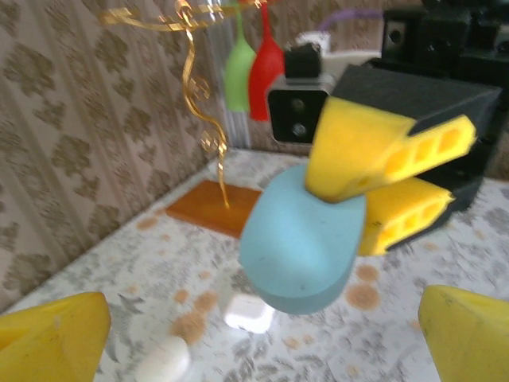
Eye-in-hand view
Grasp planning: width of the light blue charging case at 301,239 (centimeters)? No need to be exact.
About 4 centimeters.
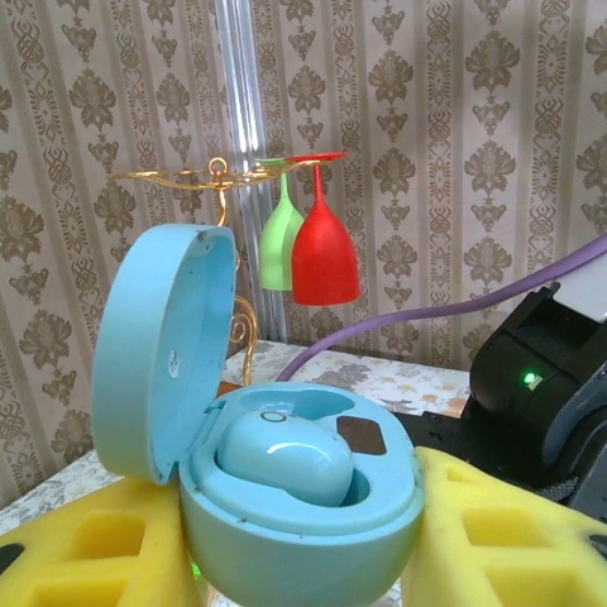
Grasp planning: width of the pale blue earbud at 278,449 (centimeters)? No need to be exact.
About 1 centimeter.
